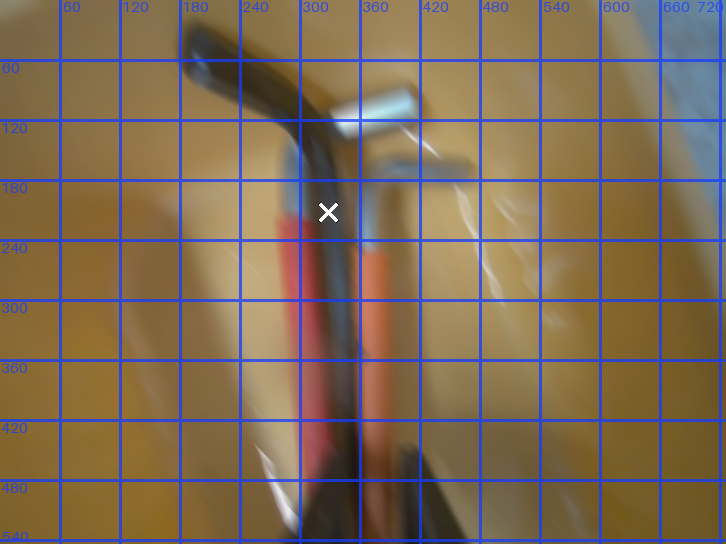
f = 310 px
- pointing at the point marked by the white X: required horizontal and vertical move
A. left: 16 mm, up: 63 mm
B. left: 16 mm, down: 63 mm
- A. left: 16 mm, up: 63 mm
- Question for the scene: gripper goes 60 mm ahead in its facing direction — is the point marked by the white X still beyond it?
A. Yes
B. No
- B. No
